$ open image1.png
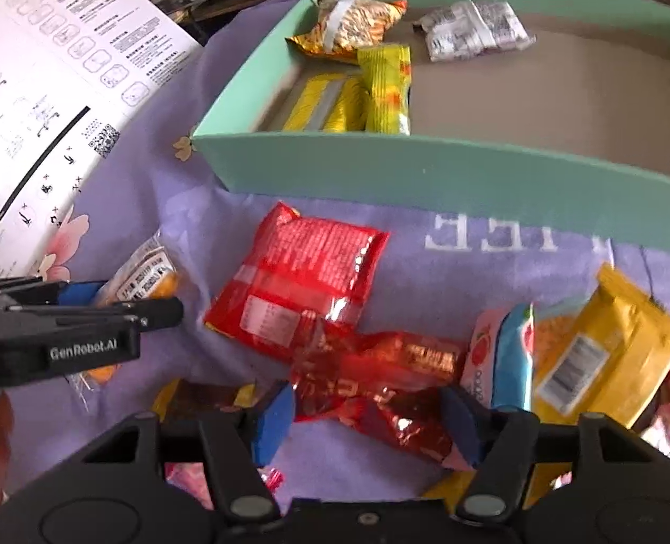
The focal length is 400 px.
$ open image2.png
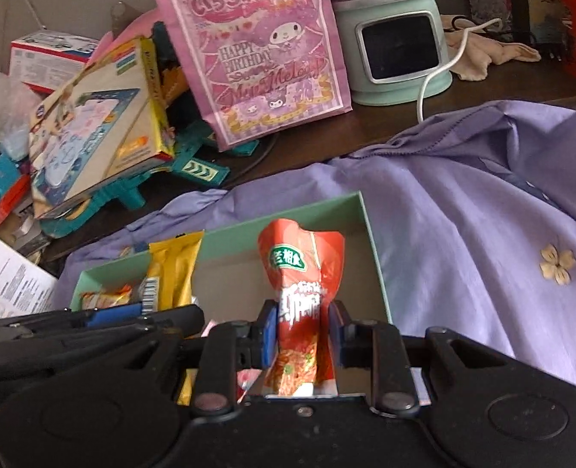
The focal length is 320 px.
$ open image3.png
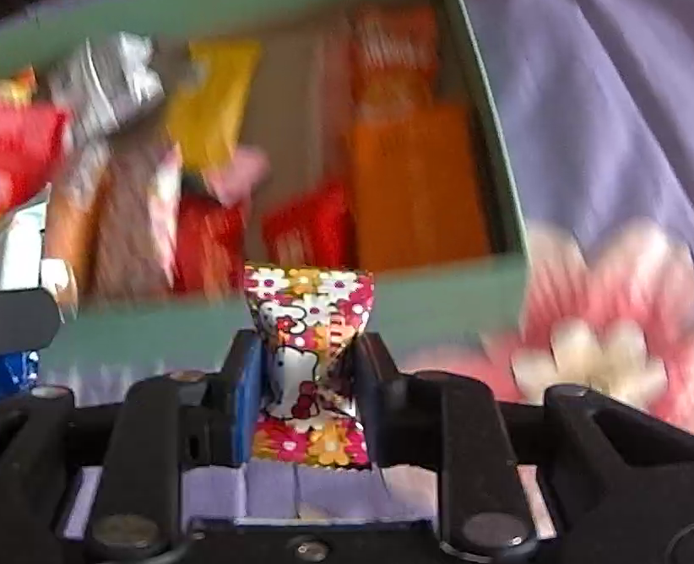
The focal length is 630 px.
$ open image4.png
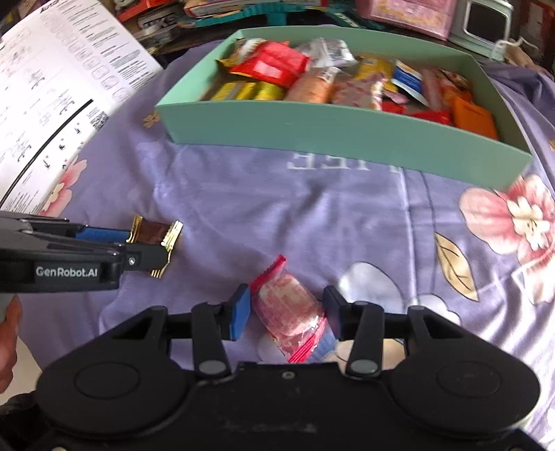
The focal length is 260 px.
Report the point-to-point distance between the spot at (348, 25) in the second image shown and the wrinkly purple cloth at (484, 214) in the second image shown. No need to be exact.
around 30 centimetres
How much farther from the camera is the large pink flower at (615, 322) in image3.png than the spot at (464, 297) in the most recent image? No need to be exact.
10 centimetres
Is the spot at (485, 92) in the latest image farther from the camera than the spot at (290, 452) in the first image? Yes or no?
yes
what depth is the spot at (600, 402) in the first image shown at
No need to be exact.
around 12 centimetres
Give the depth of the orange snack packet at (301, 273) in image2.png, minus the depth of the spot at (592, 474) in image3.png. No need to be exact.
7 centimetres
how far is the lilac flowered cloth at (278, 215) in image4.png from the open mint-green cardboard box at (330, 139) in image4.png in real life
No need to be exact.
around 8 centimetres
